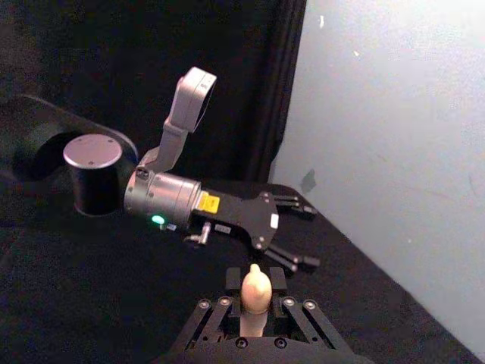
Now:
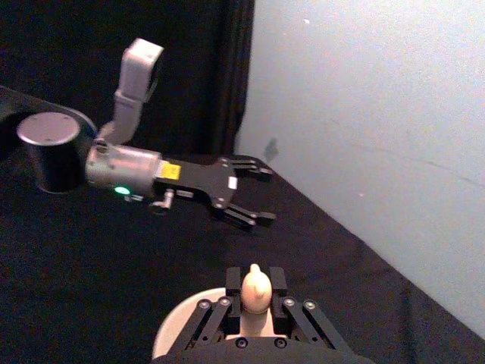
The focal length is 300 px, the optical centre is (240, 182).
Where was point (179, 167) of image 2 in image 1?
[218, 199]
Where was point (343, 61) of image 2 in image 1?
[395, 95]
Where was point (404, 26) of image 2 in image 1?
[469, 62]
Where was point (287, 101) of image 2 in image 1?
[330, 133]
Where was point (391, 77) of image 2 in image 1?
[451, 116]
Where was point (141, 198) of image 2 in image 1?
[176, 227]
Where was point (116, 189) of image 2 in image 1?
[152, 217]
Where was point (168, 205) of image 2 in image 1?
[205, 241]
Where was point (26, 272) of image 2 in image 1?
[55, 294]
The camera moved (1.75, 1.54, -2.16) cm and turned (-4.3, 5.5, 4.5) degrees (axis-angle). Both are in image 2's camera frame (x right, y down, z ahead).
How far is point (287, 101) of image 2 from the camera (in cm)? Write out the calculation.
Match in image 1: (330, 133)
Lens distortion: small
Corrected for the turn = (330, 133) rotated by (4.3, -5.5, -4.5) degrees = (296, 105)
Parallax in x = 296 - 287 = 9 px, too small to triangulate
Depth ~ 74.7 cm
